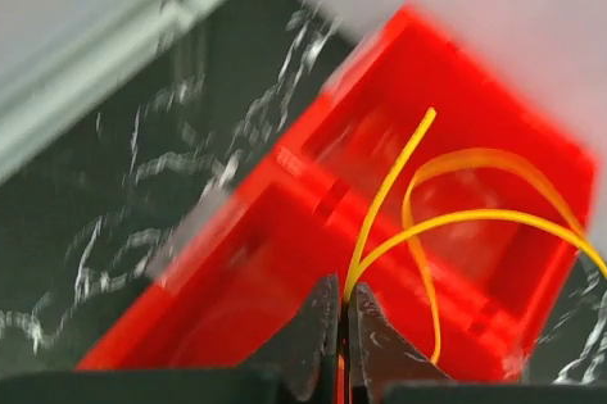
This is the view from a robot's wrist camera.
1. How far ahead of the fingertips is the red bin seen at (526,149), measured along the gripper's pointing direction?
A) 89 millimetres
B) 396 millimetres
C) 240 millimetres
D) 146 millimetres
D)
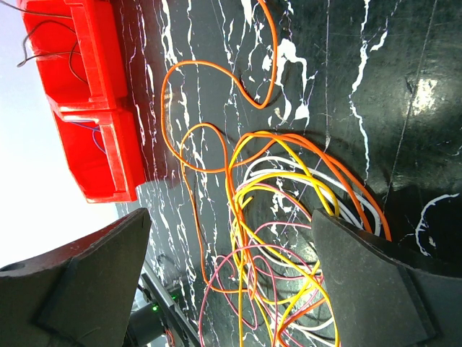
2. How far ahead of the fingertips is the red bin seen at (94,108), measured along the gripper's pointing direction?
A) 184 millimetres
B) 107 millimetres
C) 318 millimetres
A)
